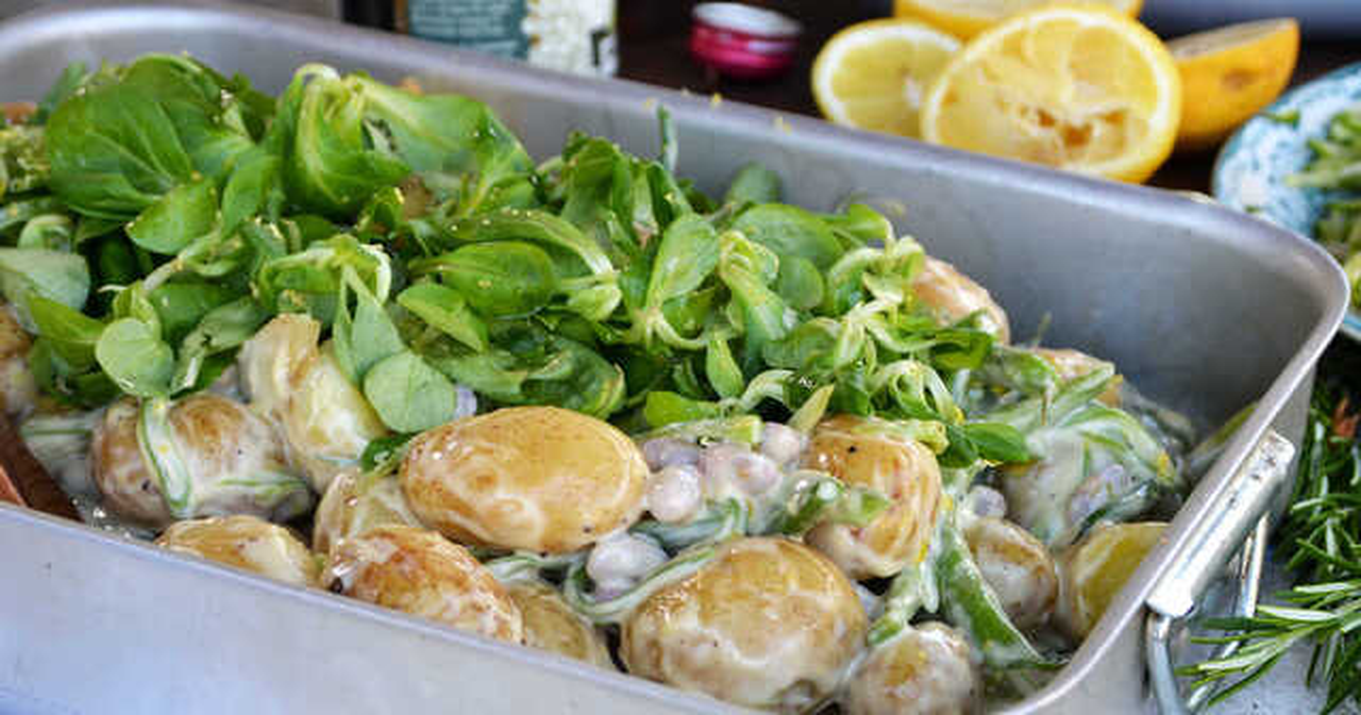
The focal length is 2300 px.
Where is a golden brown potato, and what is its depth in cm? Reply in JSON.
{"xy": [526, 479], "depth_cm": 50.4}
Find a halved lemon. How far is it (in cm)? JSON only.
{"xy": [879, 73], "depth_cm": 78.9}
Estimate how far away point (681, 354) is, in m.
0.57
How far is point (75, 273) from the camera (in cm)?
60.2
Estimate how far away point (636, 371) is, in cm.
57.2
